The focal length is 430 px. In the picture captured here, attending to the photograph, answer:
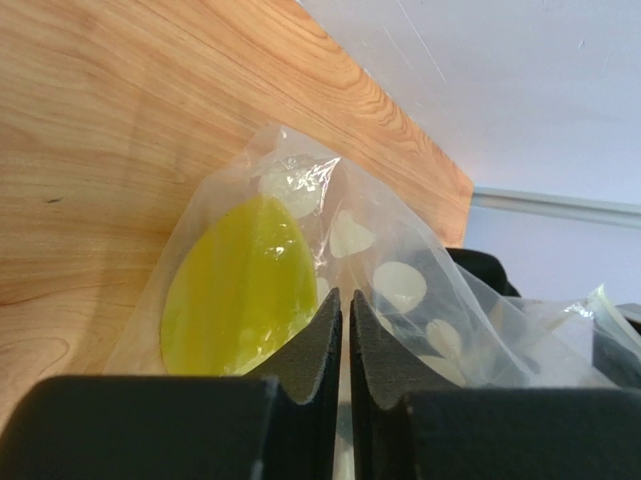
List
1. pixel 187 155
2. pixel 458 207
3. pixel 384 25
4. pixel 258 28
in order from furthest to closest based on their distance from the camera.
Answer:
pixel 458 207
pixel 384 25
pixel 258 28
pixel 187 155

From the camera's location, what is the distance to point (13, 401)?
0.129m

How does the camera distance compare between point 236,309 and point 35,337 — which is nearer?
point 35,337

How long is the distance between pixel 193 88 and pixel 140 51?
24mm

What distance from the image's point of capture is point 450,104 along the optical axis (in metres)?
0.322

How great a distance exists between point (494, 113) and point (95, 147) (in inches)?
11.14

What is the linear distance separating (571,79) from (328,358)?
0.241m

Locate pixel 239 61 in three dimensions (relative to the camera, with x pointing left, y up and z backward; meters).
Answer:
(0.034, 0.075, -0.184)

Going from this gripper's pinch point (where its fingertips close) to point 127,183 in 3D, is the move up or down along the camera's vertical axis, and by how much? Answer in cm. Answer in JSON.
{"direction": "up", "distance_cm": 3.9}

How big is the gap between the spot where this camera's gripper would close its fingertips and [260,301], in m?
0.033

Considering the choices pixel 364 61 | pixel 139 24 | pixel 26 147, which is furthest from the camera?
pixel 364 61

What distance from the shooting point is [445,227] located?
1.806 ft

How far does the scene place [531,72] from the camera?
24.1 centimetres

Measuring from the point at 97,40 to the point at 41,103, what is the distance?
2.6cm

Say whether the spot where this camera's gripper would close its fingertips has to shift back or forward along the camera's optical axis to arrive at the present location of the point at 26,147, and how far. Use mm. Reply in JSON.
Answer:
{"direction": "back", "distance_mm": 28}

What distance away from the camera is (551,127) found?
33.4 centimetres

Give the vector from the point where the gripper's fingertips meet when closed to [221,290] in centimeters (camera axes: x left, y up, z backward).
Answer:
(4.5, 0.2, -1.2)

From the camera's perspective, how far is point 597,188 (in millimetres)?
540

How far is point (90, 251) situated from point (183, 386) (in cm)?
12.4

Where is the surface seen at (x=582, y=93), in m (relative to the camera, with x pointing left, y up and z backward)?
(-0.163, 0.092, -0.258)

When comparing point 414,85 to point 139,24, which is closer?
point 139,24

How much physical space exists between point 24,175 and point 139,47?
55mm

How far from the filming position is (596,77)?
23.4cm

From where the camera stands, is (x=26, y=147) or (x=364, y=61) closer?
(x=26, y=147)

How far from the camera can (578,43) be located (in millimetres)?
203

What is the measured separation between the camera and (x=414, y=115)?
1.194ft

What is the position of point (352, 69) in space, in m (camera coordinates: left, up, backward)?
(-0.020, 0.106, -0.269)
